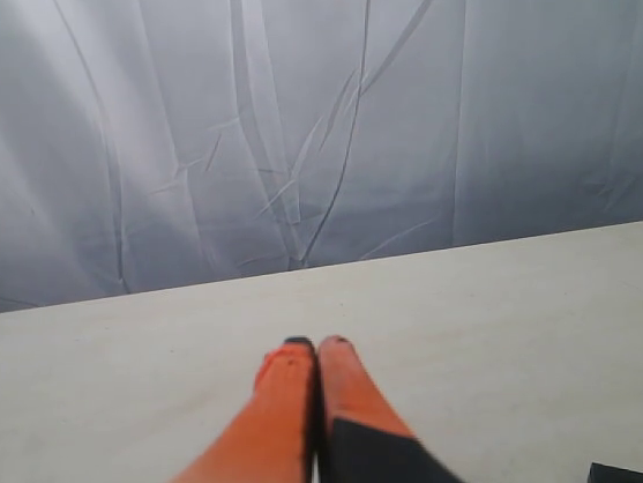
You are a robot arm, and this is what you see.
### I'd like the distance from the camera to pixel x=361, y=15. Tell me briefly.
From where the picture was taken, pixel x=361, y=15 is about 73.7 centimetres away.

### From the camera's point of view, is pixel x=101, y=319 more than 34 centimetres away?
Yes

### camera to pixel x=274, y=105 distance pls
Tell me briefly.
The range from the camera to pixel x=274, y=105 is 78.5 centimetres.

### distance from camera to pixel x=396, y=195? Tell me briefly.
Along the camera's viewing axis, pixel x=396, y=195 is 88.6 centimetres out.

